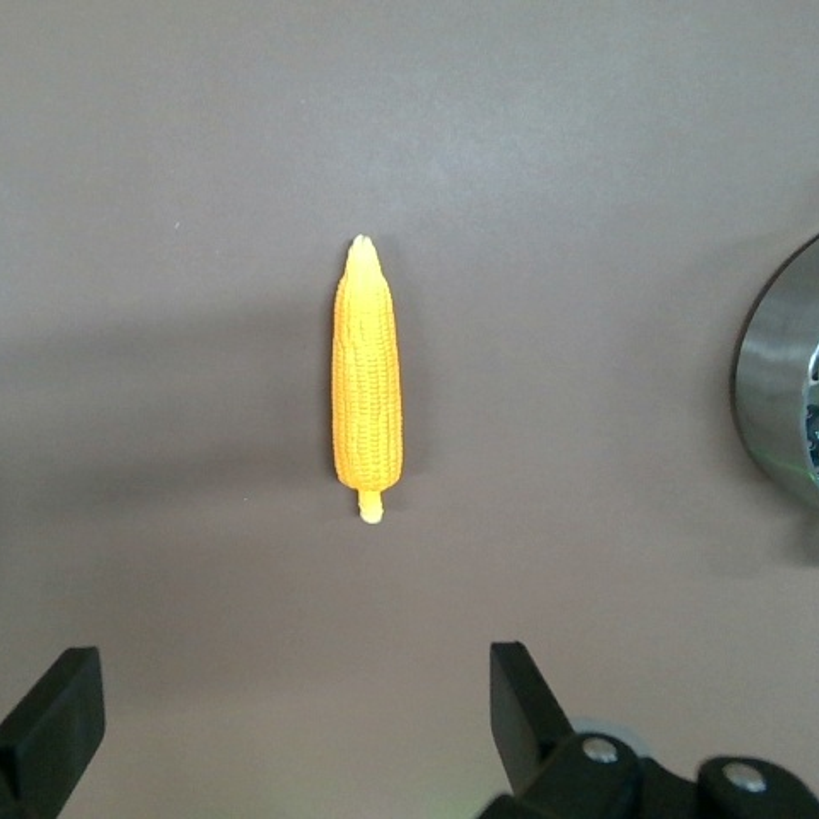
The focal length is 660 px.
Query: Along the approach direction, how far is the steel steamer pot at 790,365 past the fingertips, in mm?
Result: Approx. 280 millimetres.
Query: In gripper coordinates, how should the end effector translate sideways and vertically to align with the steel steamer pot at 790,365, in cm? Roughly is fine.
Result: The gripper should go 31 centimetres right and 6 centimetres up.
